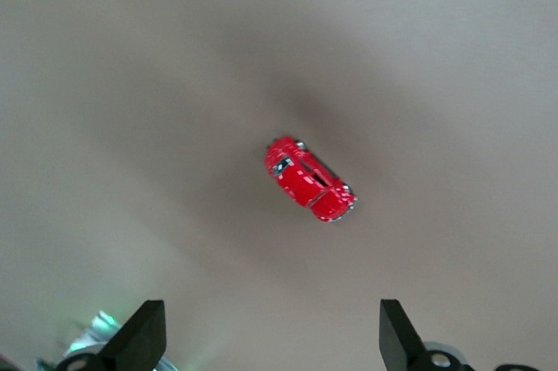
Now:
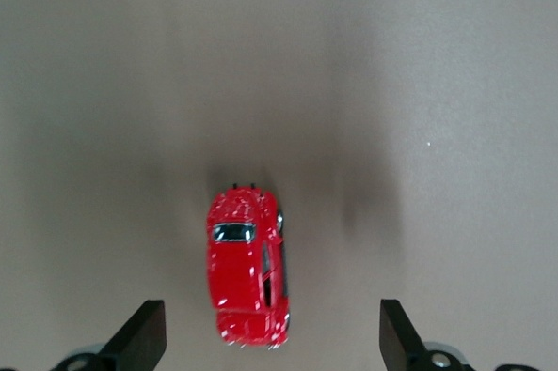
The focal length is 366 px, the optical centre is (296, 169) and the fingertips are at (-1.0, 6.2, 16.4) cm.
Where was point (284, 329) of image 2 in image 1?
[349, 194]
